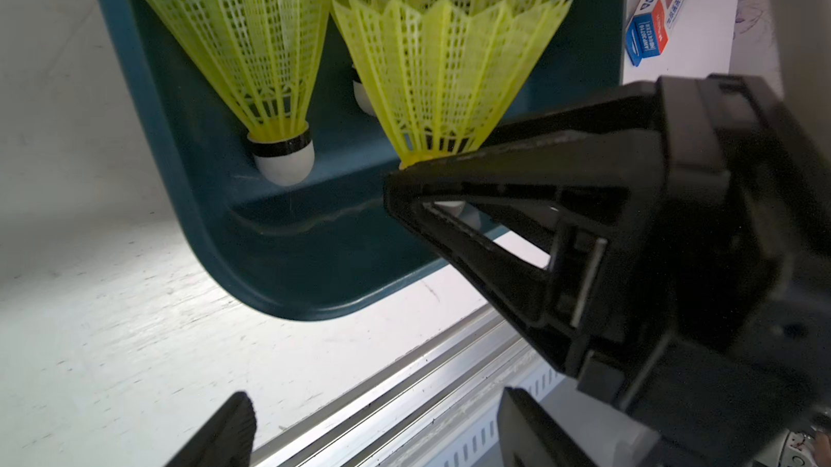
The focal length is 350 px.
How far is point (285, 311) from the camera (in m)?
0.111
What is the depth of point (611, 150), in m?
0.083
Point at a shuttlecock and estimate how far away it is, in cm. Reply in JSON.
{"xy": [444, 53], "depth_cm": 10.8}
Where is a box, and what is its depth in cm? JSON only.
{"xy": [651, 26], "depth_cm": 32.2}
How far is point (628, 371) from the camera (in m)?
0.086
